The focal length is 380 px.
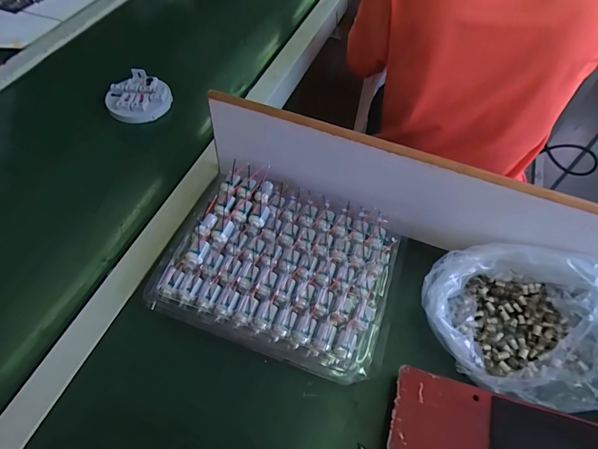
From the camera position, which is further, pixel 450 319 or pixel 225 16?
pixel 225 16

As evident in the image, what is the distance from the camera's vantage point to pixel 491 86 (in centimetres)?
58.0

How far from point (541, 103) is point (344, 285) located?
42.1cm

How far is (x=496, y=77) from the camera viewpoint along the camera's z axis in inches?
22.43

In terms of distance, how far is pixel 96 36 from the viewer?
829 millimetres

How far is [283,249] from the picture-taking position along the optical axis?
44.7cm

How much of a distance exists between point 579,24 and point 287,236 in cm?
46.5

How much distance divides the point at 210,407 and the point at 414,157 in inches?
15.06

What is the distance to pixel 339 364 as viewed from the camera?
389 millimetres

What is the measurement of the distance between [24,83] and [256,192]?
55.5 centimetres

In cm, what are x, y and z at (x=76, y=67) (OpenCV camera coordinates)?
(-47.3, -33.4, 80.5)

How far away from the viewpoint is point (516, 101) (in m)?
0.576

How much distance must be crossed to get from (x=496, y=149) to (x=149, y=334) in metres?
0.605

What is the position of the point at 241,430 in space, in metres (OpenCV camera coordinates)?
(-0.074, 0.265, 0.488)

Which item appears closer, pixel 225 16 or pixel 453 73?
pixel 453 73

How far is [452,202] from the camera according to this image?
486mm

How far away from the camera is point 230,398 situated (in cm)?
48.5

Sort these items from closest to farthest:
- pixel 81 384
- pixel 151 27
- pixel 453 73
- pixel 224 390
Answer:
pixel 81 384 < pixel 224 390 < pixel 453 73 < pixel 151 27

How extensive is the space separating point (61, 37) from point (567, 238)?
0.917 metres

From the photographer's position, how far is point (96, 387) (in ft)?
1.305

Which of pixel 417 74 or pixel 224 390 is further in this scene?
pixel 417 74

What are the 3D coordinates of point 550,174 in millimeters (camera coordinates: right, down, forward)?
(936, -184, 1406)

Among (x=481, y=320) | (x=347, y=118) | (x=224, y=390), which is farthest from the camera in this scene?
(x=347, y=118)
